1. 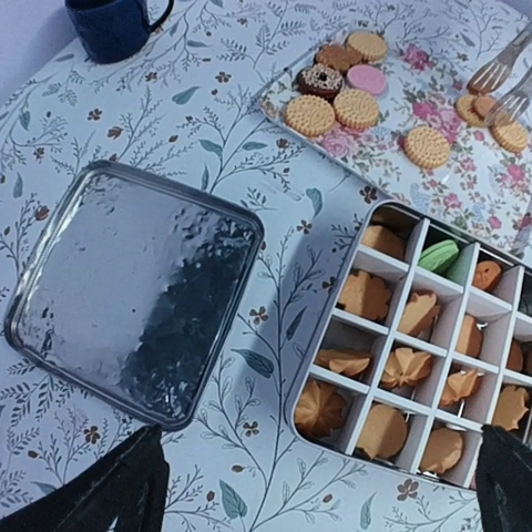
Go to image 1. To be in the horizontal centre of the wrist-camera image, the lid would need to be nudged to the right.
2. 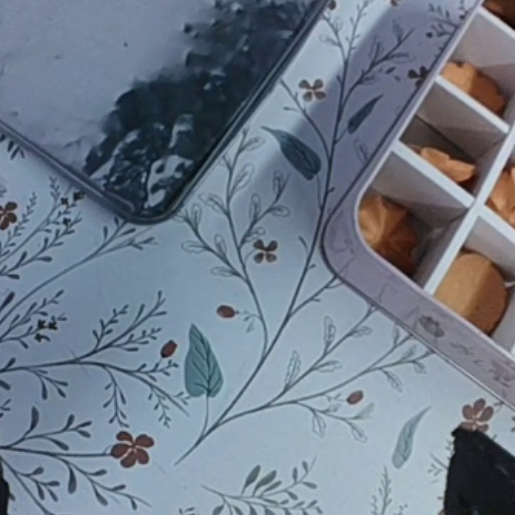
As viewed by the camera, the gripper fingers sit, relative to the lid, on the right.
